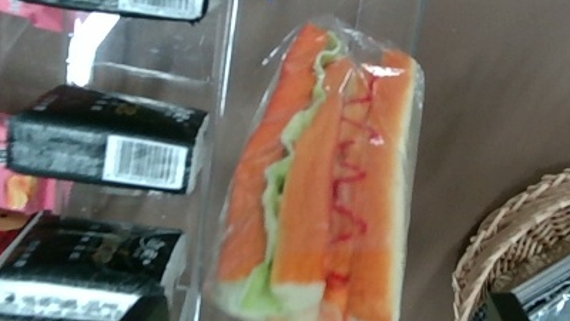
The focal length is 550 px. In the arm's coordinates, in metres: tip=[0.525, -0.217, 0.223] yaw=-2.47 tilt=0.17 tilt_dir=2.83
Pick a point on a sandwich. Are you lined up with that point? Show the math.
Sandwich: at (312, 253)
Spot straight below the gripper: (333, 299)
Gap right in the picture ≈ -0.004 m
Gap up in the picture ≈ 0.026 m
Picture right, in the arm's axes = (cos(yaw), sin(yaw)) = (cos(-2.47), sin(-2.47)) = (-0.783, -0.622)
Picture up, in the arm's axes = (-sin(yaw), cos(yaw)) = (0.622, -0.783)
Move = gap right × picture right + gap up × picture up = -0.004 × (-0.783, -0.622) + 0.026 × (0.622, -0.783) = (0.019, -0.018) m
Goal = tip + move = (0.525, -0.217) + (0.019, -0.018) = (0.544, -0.235) m
Length of the move = √(0.019² + (-0.018)²) = 0.026 m
Lined up (within 0.02 m)? 0.026 ≥ 0.02, so no
